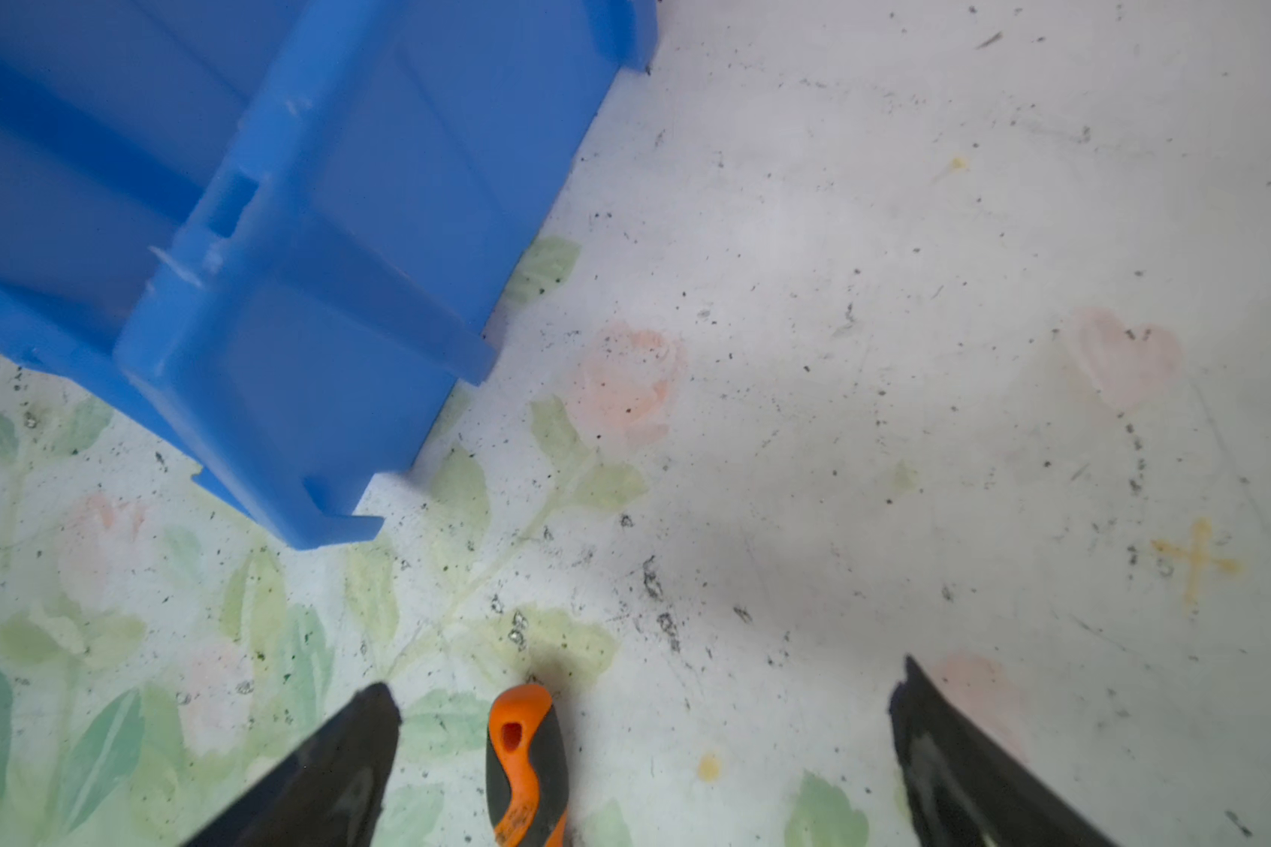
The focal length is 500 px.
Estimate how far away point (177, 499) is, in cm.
20.5
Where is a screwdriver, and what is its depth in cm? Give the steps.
Location: (526, 788)
Endpoints: (487, 765), (566, 765)
Span in pixels = 566 - 487 = 79 px
Real span ≈ 2.5 cm
Depth = focal length · real span / span in pixels = 500 · 2.5 / 79 = 15.8 cm
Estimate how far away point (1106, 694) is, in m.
0.16
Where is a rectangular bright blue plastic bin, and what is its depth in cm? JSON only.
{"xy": [261, 144], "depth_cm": 8.5}
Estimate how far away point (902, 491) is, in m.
0.17
